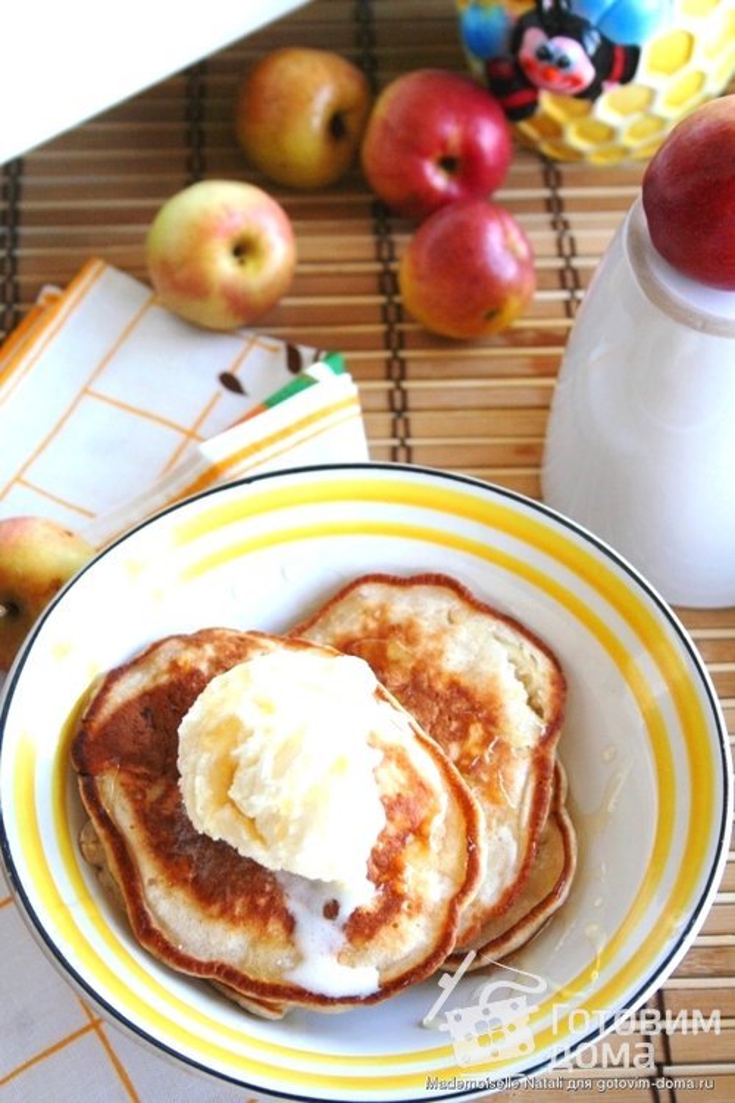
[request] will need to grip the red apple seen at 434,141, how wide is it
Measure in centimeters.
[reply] About 5.4 cm across.
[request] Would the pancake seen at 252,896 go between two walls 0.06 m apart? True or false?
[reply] False.
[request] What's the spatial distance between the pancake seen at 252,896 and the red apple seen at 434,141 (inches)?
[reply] Roughly 12.3 in in a straight line.
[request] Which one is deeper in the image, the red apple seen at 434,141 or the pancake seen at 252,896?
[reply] I think the red apple.
